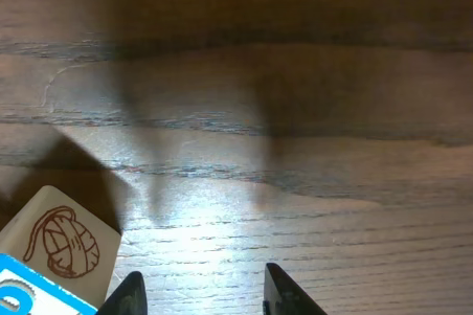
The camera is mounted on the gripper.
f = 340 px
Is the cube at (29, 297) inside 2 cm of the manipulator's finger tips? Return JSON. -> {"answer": false}
